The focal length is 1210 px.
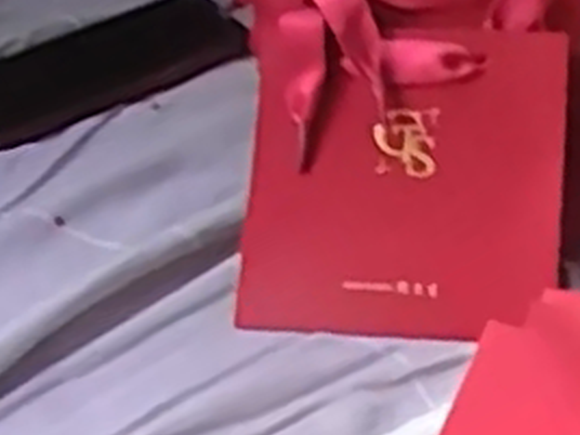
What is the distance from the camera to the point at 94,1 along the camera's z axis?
0.80 m

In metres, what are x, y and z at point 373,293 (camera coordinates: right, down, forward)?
(0.036, 0.033, 0.527)

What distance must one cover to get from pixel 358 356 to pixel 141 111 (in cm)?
22.6

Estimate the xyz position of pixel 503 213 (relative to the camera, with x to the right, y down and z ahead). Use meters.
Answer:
(0.092, -0.002, 0.520)

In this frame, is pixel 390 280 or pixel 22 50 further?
pixel 22 50

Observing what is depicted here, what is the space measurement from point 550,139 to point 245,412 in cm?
17.6

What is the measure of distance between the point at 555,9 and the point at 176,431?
0.813ft

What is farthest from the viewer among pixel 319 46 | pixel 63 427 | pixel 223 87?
pixel 223 87

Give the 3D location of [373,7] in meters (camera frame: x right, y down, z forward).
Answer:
(0.038, -0.095, 0.554)

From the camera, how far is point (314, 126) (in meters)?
0.55

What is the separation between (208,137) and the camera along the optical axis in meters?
0.64

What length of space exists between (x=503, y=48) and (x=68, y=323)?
226mm

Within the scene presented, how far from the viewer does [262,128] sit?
0.56 m

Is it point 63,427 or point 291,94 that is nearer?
point 63,427

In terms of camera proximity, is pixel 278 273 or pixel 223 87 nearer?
pixel 278 273

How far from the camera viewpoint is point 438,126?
1.769 feet

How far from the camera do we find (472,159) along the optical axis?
1.748 ft

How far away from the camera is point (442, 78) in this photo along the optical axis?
54.0 centimetres

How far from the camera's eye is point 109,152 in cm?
63.6

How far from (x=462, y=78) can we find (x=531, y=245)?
8.2cm

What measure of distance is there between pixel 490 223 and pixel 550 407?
0.13 meters

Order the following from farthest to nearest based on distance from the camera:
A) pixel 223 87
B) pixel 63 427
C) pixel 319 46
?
pixel 223 87
pixel 319 46
pixel 63 427

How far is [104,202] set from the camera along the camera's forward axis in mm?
603
